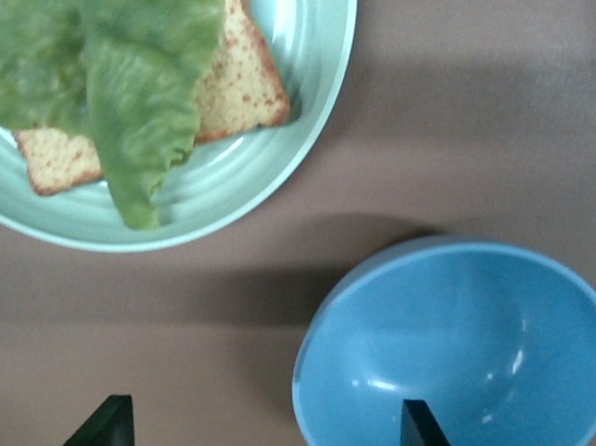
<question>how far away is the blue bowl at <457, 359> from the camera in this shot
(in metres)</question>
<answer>0.238 metres</answer>
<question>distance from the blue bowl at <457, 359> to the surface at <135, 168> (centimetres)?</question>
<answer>18.5 centimetres</answer>
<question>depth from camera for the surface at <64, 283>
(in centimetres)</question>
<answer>23.5 centimetres</answer>
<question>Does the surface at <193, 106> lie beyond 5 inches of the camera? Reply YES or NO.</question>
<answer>YES</answer>
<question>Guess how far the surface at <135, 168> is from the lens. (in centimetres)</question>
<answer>18.0 centimetres</answer>
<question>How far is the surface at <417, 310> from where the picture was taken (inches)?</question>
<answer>9.2 inches</answer>
